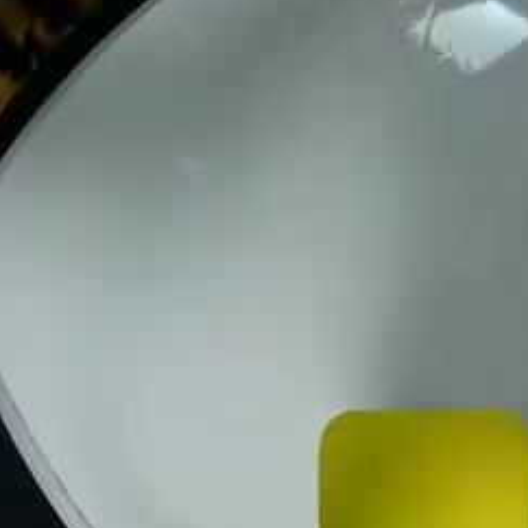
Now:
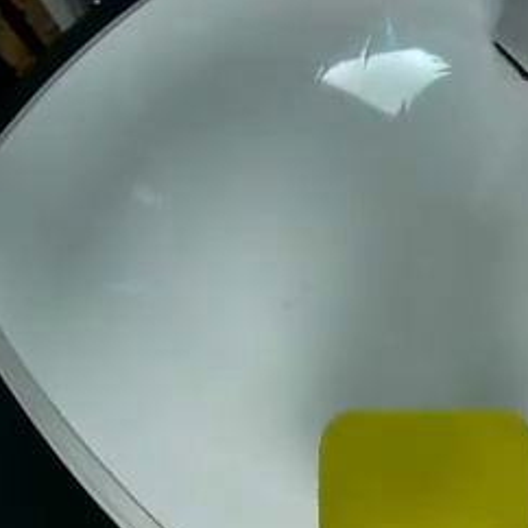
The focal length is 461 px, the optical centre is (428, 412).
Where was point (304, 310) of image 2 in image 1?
[288, 460]
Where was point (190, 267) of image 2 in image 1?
[179, 385]
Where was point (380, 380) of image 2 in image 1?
out of view
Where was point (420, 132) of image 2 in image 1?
[439, 246]
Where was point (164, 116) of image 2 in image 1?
[156, 177]
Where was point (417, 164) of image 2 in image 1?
[429, 296]
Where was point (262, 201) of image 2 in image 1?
[252, 321]
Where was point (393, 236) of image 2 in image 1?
[389, 391]
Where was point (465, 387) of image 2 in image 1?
out of view
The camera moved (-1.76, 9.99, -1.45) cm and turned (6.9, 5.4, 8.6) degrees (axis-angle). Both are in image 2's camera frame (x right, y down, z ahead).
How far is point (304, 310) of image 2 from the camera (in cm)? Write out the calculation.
In image 1: (288, 460)
Lens distortion: too large to triangulate
Depth ≈ 19.9 cm
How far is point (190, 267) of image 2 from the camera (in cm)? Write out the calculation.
In image 1: (179, 385)
Lens distortion: too large to triangulate
Depth ≈ 19.6 cm
